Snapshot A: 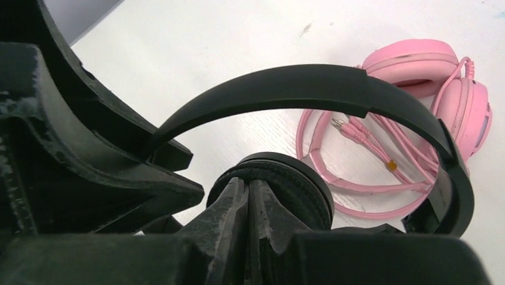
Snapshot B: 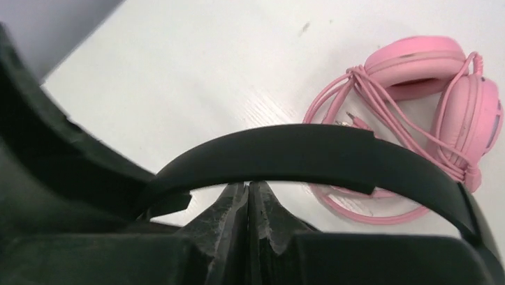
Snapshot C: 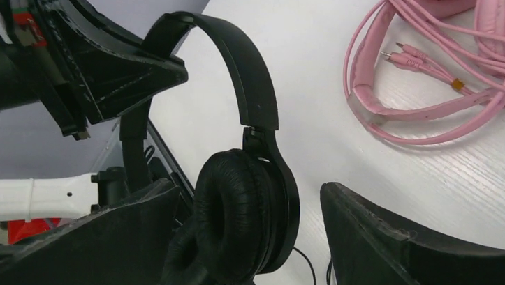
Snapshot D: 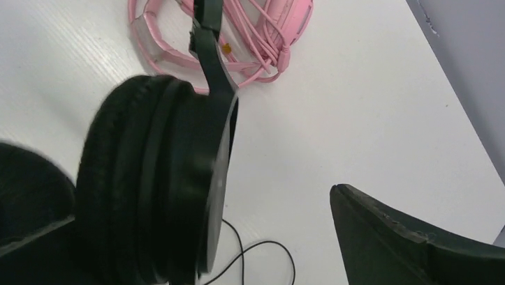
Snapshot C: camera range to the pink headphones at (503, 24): 9 inches
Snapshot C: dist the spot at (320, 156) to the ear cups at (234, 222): 11 inches
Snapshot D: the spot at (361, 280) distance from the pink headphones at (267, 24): 11 inches
